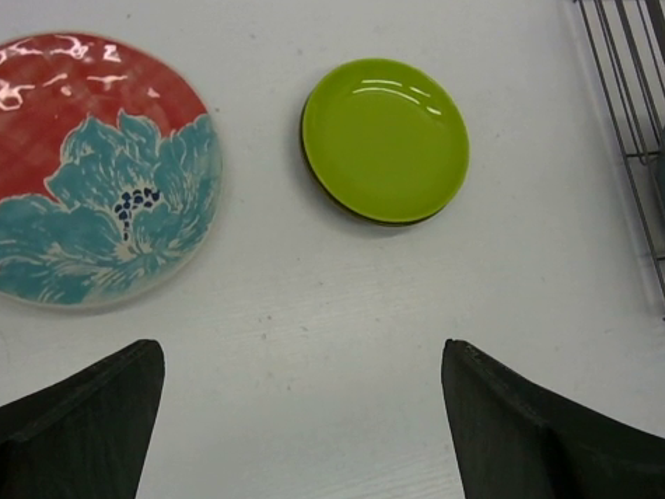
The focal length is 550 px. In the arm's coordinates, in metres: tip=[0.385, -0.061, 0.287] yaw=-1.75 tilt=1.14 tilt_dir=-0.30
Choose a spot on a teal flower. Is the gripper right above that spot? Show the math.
Teal flower: pixel (136, 192)
Spot straight below the gripper: (219, 398)
Gap right in the image ≈ -0.072 m
Gap up in the image ≈ 0.154 m
Image right, in the arm's axes = (cos(yaw), sin(yaw)) = (cos(-1.75), sin(-1.75)) = (-0.178, -0.984)
Image up, in the arm's axes = (-sin(yaw), cos(yaw)) = (0.984, -0.178)
Move = gap right × image right + gap up × image up = -0.072 × (-0.178, -0.984) + 0.154 × (0.984, -0.178) = (0.164, 0.043) m
Goal = tip + move = (0.385, -0.061) + (0.164, 0.043) = (0.549, -0.018) m
Length of the move = √(0.164² + 0.043²) = 0.170 m
Lined up (within 0.02 m)? 0.170 ≥ 0.02, so no
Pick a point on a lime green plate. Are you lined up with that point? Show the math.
Lime green plate: pixel (384, 132)
Spot straight below the gripper: (219, 398)
Gap right in the image ≈ 0.131 m
Gap up in the image ≈ 0.229 m
Image right, in the arm's axes = (cos(yaw), sin(yaw)) = (cos(-1.75), sin(-1.75)) = (-0.178, -0.984)
Image up, in the arm's axes = (-sin(yaw), cos(yaw)) = (0.984, -0.178)
Move = gap right × image right + gap up × image up = 0.131 × (-0.178, -0.984) + 0.229 × (0.984, -0.178) = (0.202, -0.170) m
Goal = tip + move = (0.385, -0.061) + (0.202, -0.170) = (0.587, -0.231) m
Length of the move = √(0.202² + (-0.170)²) = 0.264 m
Lined up (within 0.02 m)? 0.264 ≥ 0.02, so no
